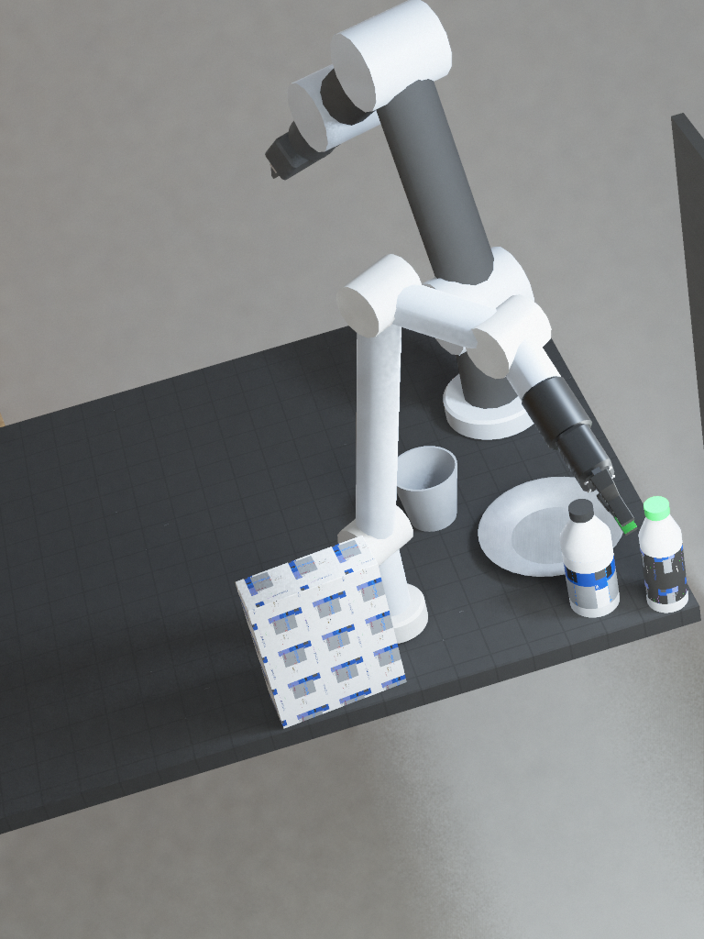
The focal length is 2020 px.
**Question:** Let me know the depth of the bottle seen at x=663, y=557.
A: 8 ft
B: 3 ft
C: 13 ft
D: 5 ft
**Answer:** A

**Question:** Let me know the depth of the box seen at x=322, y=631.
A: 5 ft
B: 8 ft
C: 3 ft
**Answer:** B

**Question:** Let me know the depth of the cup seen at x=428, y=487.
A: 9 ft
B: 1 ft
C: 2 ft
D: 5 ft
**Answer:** A

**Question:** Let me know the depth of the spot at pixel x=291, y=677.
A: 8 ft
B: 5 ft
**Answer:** A

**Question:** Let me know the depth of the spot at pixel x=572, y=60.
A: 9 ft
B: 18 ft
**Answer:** B

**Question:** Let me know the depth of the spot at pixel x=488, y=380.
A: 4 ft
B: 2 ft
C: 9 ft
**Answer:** C

